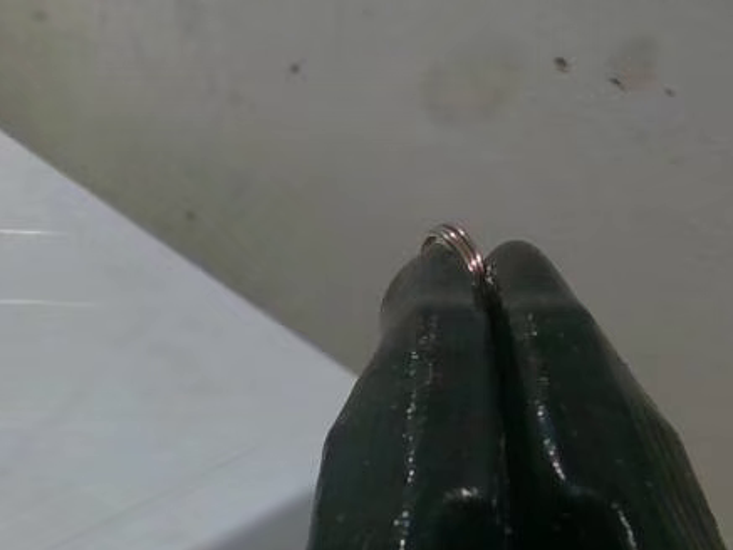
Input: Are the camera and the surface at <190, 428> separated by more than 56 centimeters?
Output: No.
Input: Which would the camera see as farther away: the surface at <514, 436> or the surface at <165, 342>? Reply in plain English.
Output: The surface at <165, 342> is further.
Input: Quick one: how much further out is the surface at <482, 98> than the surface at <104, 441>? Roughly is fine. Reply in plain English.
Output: 15 centimeters behind.
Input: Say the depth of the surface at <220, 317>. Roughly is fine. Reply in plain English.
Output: That's 41 centimeters.
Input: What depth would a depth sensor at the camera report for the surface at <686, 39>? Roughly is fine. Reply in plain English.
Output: Maybe 35 centimeters.
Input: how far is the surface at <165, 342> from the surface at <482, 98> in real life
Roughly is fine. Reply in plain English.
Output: I'd say 26 centimeters.
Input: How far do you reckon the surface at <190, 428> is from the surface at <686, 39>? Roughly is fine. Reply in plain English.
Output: Around 32 centimeters.
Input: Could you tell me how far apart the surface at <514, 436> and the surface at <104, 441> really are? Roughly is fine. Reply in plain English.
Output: They're about 28 centimeters apart.
